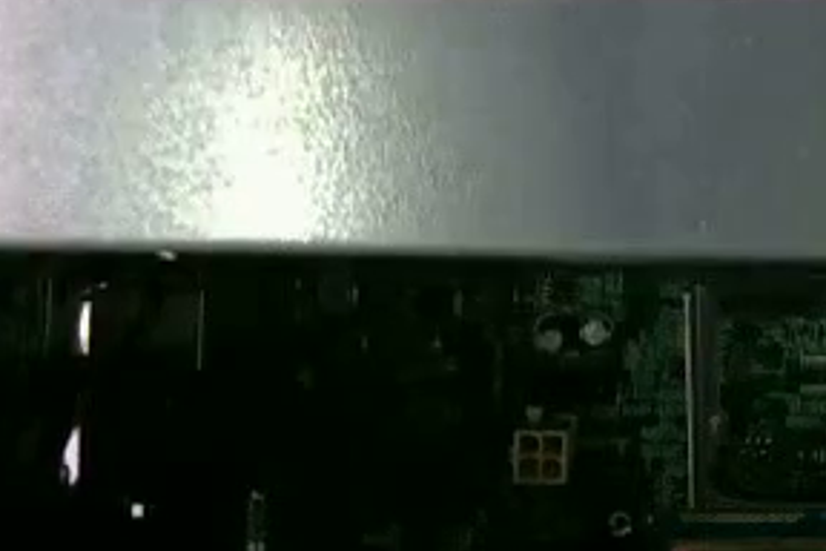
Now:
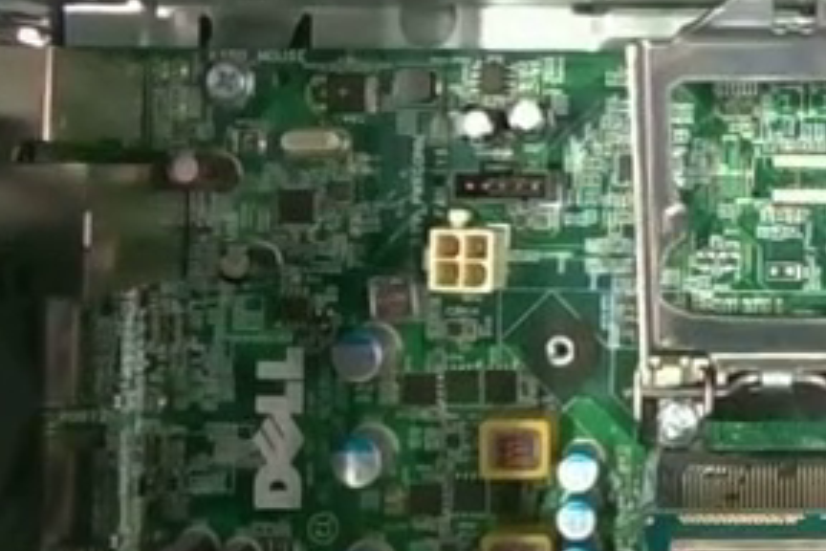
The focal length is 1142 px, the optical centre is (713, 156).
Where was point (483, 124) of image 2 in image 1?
[557, 340]
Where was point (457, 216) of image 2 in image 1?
[533, 412]
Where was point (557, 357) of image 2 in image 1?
[618, 528]
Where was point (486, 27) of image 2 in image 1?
hidden
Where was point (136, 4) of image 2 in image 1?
hidden
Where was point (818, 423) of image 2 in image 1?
out of view
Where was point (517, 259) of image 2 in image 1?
[584, 445]
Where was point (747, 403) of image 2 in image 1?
out of view
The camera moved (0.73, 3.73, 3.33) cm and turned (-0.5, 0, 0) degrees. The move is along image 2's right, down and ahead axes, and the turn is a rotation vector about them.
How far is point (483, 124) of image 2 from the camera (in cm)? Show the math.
In image 1: (557, 340)
Lens distortion: small
Corrected for the turn = (557, 340) rotated by (0.5, 0, 0) degrees = (557, 330)
Shift in y = 330 - 124 = 206 px
Pixels from centre = 330 - 156 = 174 px
Depth = (focal length * move down - pixels from centre * move ahead) / shift = (1142 * 3.73 - 174 * 3.33) / 206 = (4259.66 - 579.42) / 206 = 3680.24 / 206 = 17.9 cm
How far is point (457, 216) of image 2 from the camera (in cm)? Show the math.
In image 1: (533, 412)
Lens distortion: small
Corrected for the turn = (533, 412) rotated by (0.5, 0, 0) degrees = (533, 402)
Shift in y = 402 - 216 = 186 px
Pixels from centre = 402 - 156 = 246 px
Depth = (focal length * move down - pixels from centre * move ahead) / shift = (1142 * 3.73 - 246 * 3.33) / 186 = (4259.66 - 819.18) / 186 = 3440.48 / 186 = 18.5 cm
